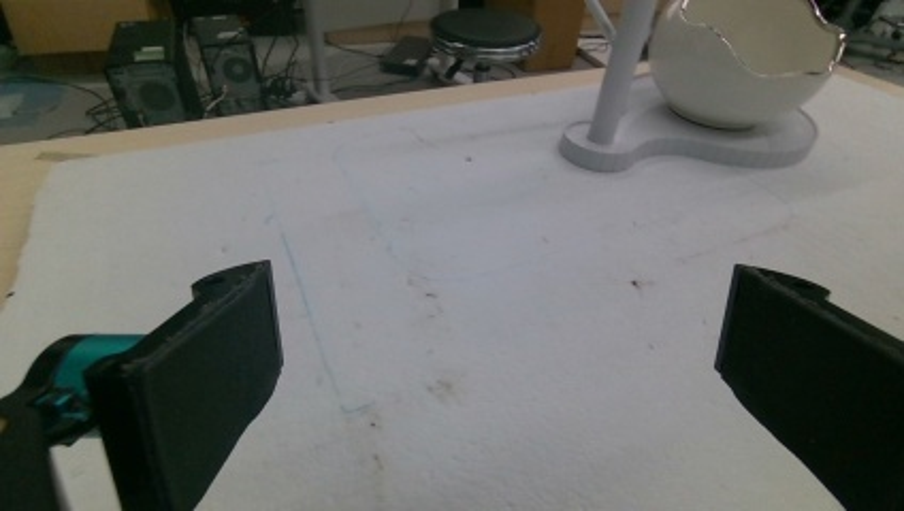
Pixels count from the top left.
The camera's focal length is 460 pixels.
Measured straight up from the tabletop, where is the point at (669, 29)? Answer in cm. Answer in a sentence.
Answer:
Its height is 8.0cm.
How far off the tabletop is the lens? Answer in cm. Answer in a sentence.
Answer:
The camera is at 17.7cm.
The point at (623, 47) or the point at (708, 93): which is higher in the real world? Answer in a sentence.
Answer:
It's the point at (623, 47).
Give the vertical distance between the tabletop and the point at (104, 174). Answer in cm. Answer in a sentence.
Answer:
It's 0.0cm up.
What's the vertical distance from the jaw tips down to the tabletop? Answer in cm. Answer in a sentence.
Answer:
I'd estimate 9.7cm.
